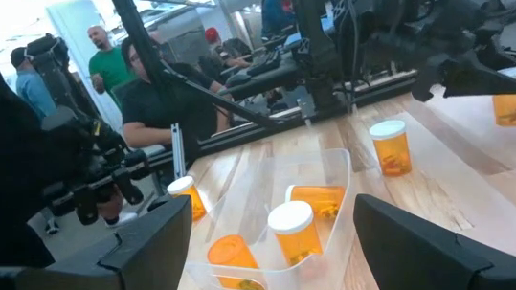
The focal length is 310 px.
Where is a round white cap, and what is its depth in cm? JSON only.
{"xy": [182, 184], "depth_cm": 50.8}
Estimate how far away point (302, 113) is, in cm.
74.4
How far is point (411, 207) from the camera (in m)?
0.357
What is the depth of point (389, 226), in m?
0.084
